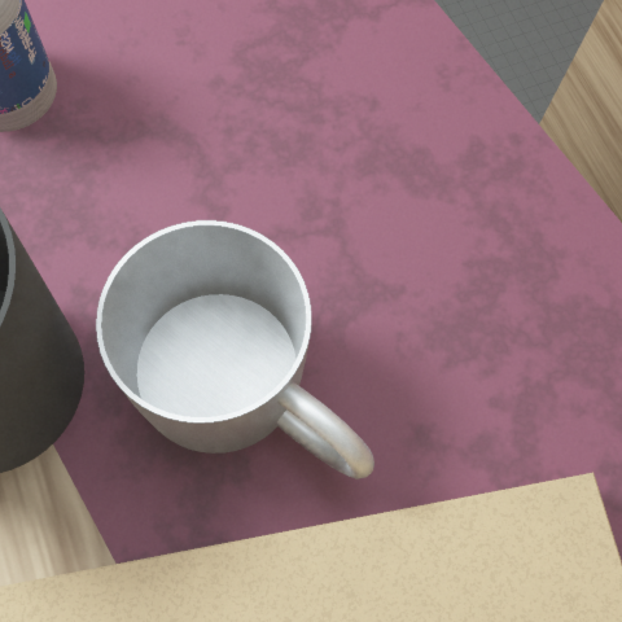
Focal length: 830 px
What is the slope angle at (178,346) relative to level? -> ~0°
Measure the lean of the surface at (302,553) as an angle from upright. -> ~90°
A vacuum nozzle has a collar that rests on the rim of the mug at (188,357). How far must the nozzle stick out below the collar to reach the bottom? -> ~6.7 cm
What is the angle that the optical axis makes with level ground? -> ~69°
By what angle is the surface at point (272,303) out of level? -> ~87°
